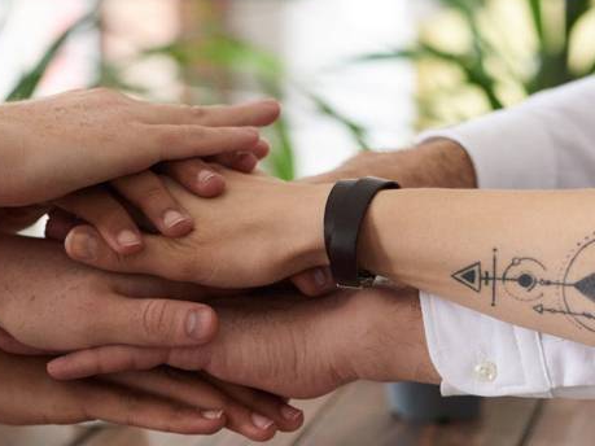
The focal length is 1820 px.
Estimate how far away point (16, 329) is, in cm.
103.1
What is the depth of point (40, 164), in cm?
99.4
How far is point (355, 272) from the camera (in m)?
0.974
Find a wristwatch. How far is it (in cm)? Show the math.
Pixel: (349, 227)
Endpoints: (341, 287), (357, 179)
Apparent size = sqrt((357 - 341)^2 + (287 - 179)^2) = 109 px
Physical size ≈ 5.8 cm
Depth = focal length * physical size / apparent size = 1820 * 5.8 / 109 = 96.8 cm
